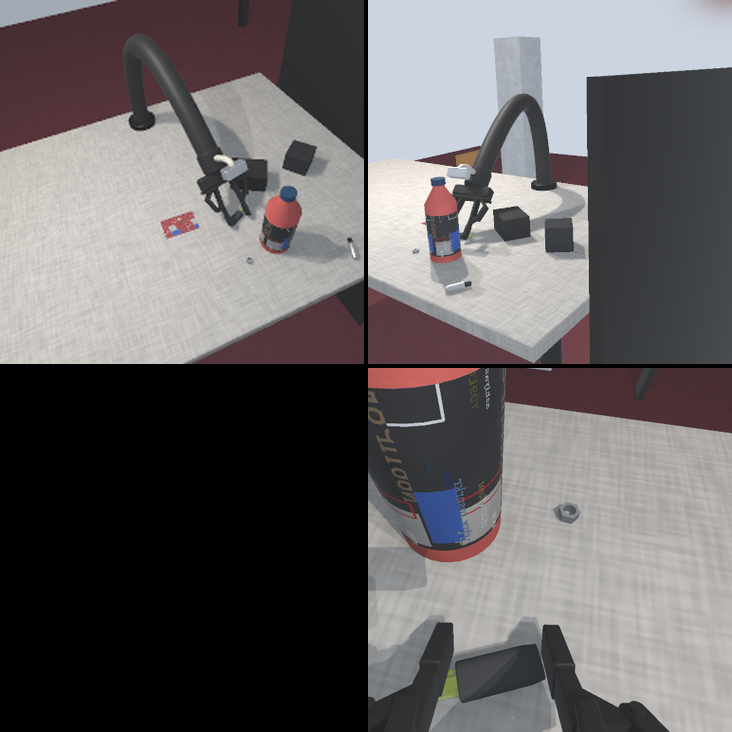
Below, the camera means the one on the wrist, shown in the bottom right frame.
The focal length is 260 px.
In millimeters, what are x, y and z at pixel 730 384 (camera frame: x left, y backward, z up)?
(-1194, -2088, 1134)

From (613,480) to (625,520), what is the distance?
3.8cm

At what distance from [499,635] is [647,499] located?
14.7 cm

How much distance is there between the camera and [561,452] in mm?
225

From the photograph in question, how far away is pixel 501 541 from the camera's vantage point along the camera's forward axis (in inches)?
6.76

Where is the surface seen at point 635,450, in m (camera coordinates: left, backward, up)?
(-0.069, -0.240, 0.084)

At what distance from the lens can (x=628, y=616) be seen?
0.163 m

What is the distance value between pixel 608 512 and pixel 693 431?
0.132 meters

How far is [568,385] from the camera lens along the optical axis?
1834mm

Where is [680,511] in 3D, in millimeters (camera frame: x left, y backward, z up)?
(-91, -212, 27)

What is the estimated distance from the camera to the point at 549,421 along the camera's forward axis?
0.801 feet

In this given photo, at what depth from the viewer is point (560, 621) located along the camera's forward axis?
15.3 centimetres

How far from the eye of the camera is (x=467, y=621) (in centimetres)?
14.2

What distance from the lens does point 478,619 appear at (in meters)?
0.144

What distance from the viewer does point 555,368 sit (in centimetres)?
193.0
